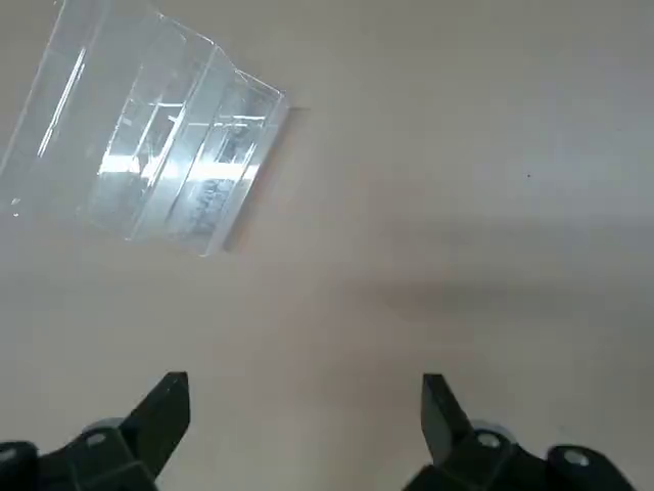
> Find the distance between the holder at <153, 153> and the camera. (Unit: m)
0.550 metres
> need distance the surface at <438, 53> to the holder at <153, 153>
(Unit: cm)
41.2 centimetres
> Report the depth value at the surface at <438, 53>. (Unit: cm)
52.6 centimetres
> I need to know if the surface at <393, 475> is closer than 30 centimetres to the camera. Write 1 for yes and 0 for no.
0
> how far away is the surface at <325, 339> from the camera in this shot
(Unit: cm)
58.2 centimetres
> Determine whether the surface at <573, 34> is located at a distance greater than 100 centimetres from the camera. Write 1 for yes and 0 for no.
0
